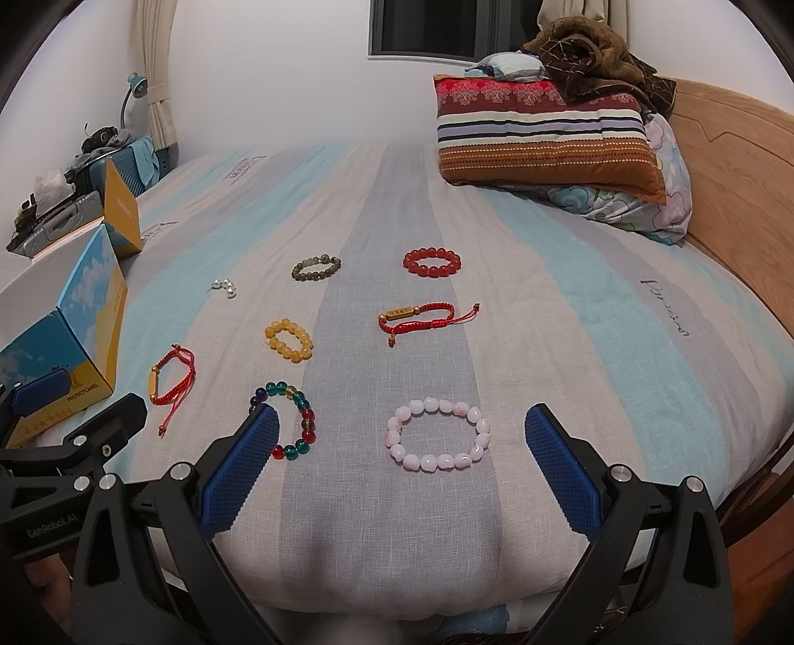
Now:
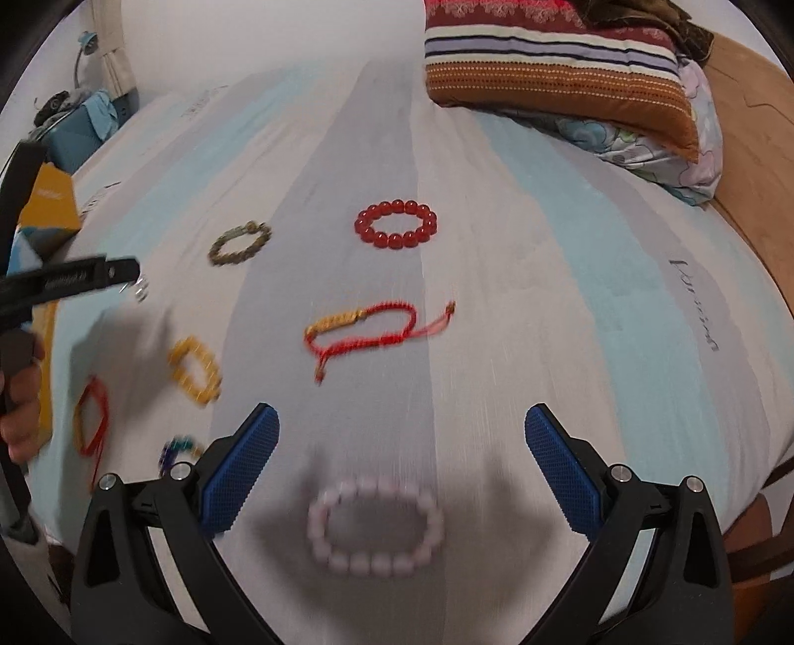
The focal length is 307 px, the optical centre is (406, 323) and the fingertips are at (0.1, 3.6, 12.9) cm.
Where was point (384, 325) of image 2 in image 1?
[432, 316]
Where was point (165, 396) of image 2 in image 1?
[259, 357]
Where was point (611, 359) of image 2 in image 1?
[595, 339]
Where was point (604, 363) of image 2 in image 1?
[589, 341]
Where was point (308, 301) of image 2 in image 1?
[378, 303]
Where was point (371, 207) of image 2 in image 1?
[414, 251]
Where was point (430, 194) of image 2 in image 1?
[453, 245]
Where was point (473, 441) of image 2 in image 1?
[501, 382]
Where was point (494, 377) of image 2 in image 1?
[511, 347]
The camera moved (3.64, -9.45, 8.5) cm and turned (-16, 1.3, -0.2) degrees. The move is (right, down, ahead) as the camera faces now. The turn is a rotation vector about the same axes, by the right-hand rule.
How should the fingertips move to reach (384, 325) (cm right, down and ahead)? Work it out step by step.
Same point in image 1: (432, 316)
Lens distortion: small
Without the rotation = (432, 316) rotated by (16, -1.3, 0.2) degrees = (426, 228)
Shift in y = 228 - 325 = -97 px
Pixels from centre = 228 - 323 = -95 px
Depth = (focal length × move down - pixels from centre × move ahead) / shift = (307 × (-9.45) - (-95) × 8.5) / (-97) = (-2901.15 - (-807.5)) / (-97) = -2093.65 / (-97) = 21.6 cm
Right of the camera = (x - centre x) × depth / focal length = (384 - 406) × 21.6 / 307 = -1.5 cm
Down from the camera = (y - centre y) × depth / focal length = (325 - 323) × 21.6 / 307 = 0.1 cm
Offset = (right, down, depth) - fingertips = (-1.5, 0.1, 21.6) - (0.1, 3.6, 12.9) = (-1.6, -3.5, 8.7) cm
If I closed now, would that point be between the fingertips? no
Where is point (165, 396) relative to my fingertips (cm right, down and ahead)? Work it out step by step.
Same point in image 1: (259, 357)
Lens distortion: too large to triangulate
Depth by eye ≈ 16.8 cm
Right of the camera ≈ -17.6 cm
Down from the camera ≈ 5.3 cm
Offset = (right, down, depth) - fingertips = (-17.6, 5.3, 16.8) - (0.1, 3.6, 12.9) = (-17.7, 1.7, 3.9) cm
If I closed now, would that point be between the fingertips? no
